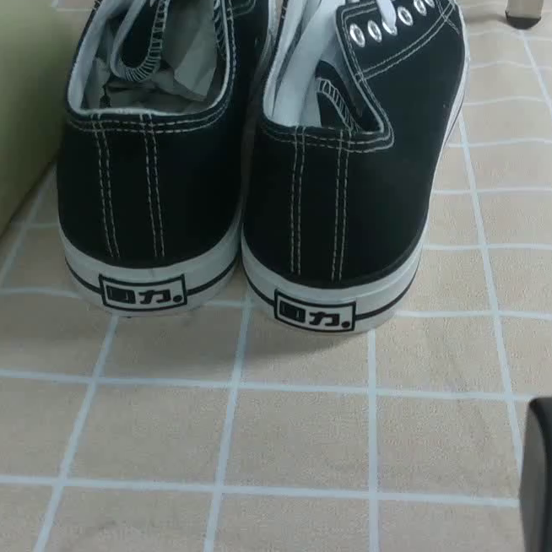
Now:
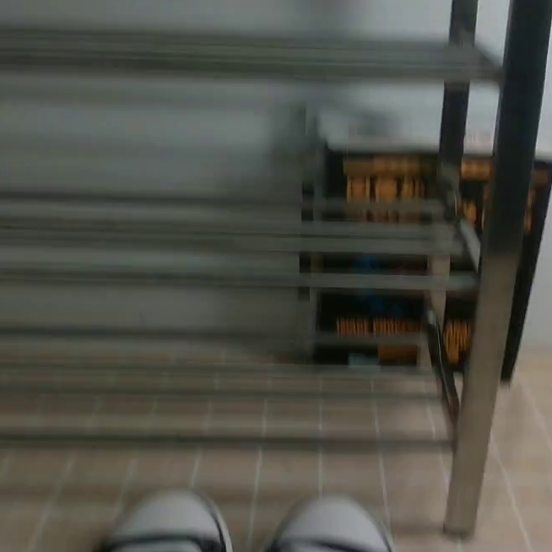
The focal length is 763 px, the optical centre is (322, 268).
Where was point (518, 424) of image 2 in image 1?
out of view
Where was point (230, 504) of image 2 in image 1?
out of view
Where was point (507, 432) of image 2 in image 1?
out of view
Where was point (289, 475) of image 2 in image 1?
out of view
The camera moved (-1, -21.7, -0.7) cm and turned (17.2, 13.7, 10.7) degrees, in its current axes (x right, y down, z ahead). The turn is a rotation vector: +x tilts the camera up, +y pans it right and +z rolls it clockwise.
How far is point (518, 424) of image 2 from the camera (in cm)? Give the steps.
Same point in image 1: out of view, so can't triangulate
Estimated depth ≈ 60.2 cm
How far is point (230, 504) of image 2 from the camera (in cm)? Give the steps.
Same point in image 1: out of view, so can't triangulate
Estimated depth ≈ 51.3 cm
